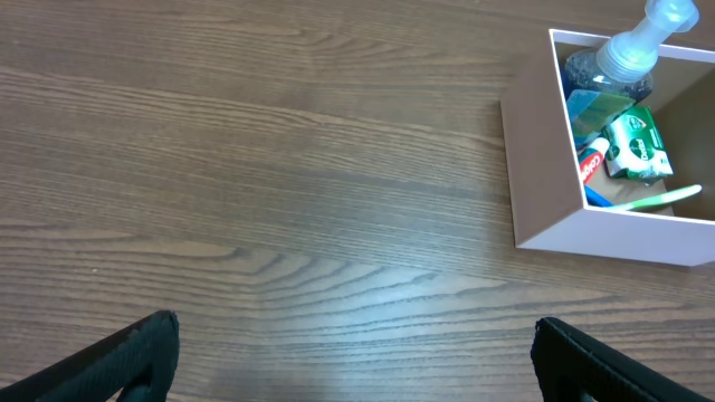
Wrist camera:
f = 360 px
Prompt: Based on this photo, what's the distance between the surface at (429,21) and the container at (533,155)?
Response: Around 0.248 m

Prompt: What is the depth value of the container at (533,155)?
Response: Around 0.338 m

Prompt: Report the depth value at the surface at (219,292).
Response: Around 0.310 m

Prompt: Any idea how far the surface at (621,376) is from the surface at (135,170)?
Response: Around 0.391 m

Prompt: The surface at (621,376): more than 0.034 m from the lens or not?
Response: Yes

